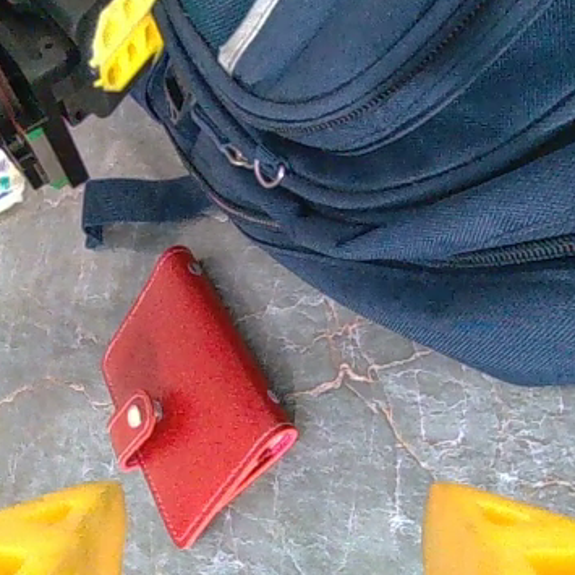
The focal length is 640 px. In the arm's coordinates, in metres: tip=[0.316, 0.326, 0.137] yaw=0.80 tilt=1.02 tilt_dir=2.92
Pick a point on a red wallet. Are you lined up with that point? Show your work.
Red wallet: at (195, 386)
Spot straight below the gripper: (544, 511)
Error right in the picture ≈ -0.124 m
Error up in the picture ≈ 0.048 m
Picture right, in the arm's axes = (cos(yaw), sin(yaw)) = (cos(0.80), sin(0.80)) = (0.697, 0.717)
Picture up, in the arm's axes = (-sin(yaw), cos(yaw)) = (-0.717, 0.697)
Move = error right × picture right + error up × picture up = -0.124 × (0.697, 0.717) + 0.048 × (-0.717, 0.697) = (-0.121, -0.055) m
Goal = tip + move = (0.316, 0.326) + (-0.121, -0.055) = (0.195, 0.271) m
Length of the move = √((-0.121)² + (-0.055)²) = 0.133 m
Lined up (within 0.02 m)? 0.133 ≥ 0.02, so no
